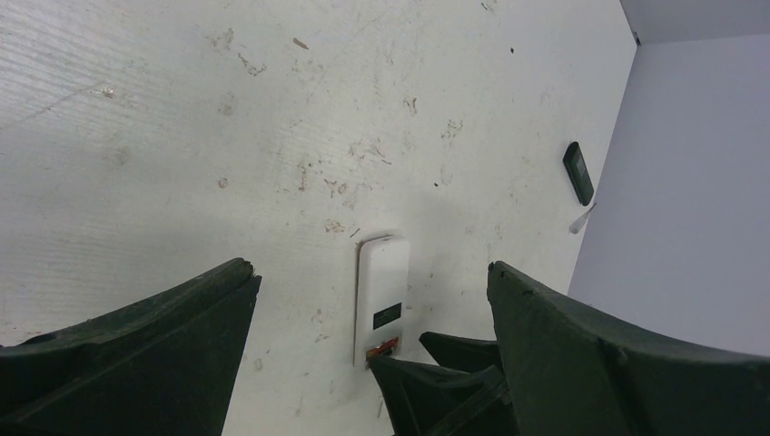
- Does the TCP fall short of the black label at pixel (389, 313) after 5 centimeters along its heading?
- Yes.
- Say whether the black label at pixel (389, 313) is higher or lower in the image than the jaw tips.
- Lower.
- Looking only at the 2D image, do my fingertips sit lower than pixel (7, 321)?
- No.
